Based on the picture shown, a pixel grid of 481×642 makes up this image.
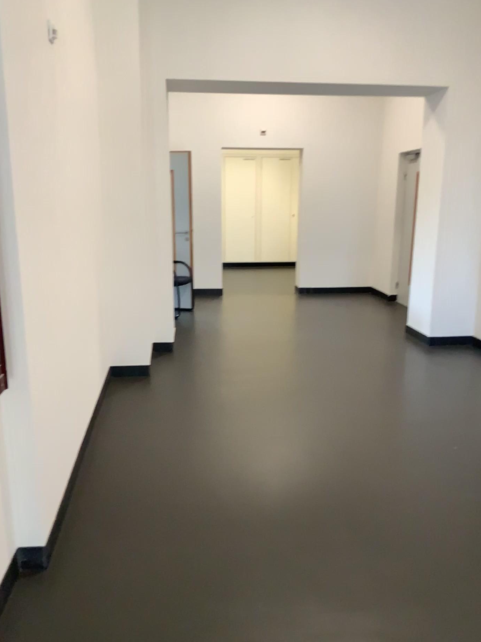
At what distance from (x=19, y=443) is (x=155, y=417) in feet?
5.41

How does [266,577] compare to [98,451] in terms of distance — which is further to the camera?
[98,451]

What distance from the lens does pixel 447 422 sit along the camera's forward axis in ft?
12.1

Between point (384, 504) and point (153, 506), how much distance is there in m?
1.12

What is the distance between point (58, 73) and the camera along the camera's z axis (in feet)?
8.96

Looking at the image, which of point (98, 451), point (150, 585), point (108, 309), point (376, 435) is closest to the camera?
point (150, 585)

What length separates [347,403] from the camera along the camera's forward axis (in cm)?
400

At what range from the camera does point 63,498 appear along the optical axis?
2.67m

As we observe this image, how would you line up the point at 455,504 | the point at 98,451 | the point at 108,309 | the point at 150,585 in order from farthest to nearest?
the point at 108,309 → the point at 98,451 → the point at 455,504 → the point at 150,585

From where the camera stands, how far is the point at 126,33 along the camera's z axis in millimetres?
4005

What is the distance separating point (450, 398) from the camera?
4117 mm

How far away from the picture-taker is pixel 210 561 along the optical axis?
7.50 feet

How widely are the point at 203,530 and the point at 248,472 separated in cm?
56

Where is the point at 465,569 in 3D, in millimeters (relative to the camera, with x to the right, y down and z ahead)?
(908, 1002, 2239)

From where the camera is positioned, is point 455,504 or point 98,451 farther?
point 98,451

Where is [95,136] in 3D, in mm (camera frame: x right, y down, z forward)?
(-1048, -1336, 4041)

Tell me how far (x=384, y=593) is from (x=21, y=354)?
64.3 inches

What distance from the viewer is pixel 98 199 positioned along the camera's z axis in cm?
414

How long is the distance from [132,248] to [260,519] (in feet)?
8.26

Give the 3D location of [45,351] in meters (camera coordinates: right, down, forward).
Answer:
(-0.83, 0.13, 2.38)

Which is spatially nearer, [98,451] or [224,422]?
[98,451]

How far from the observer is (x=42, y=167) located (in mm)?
2383

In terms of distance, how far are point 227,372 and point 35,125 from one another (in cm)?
281
